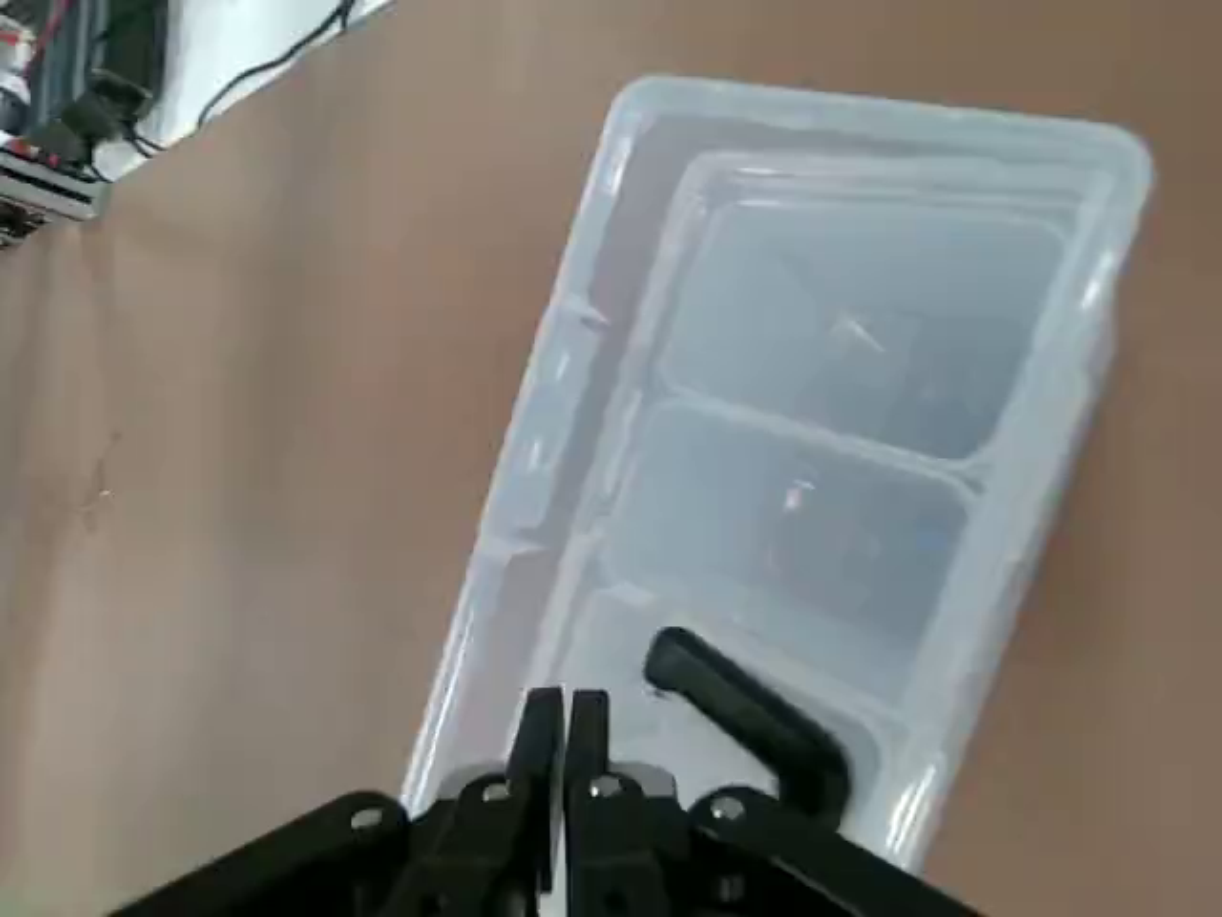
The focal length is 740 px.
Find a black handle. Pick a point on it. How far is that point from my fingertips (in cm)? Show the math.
Where the fingertips would meet: pixel (573, 721), depth ≈ 15.6 cm
Black handle: pixel (745, 723), depth ≈ 15.8 cm
Ahead = object depth - fingertip depth = 15.8 - 15.6 = 0.2 cm
Right of the fingertips ≈ 3.7 cm
Down from the fingertips ≈ 0.1 cm
Distance = √(ahead² + right² + down²) = √(0.2² + 3.7² + 0.1²) = 3.7 cm
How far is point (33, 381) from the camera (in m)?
0.906
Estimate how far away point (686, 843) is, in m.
0.102
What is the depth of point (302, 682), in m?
0.457
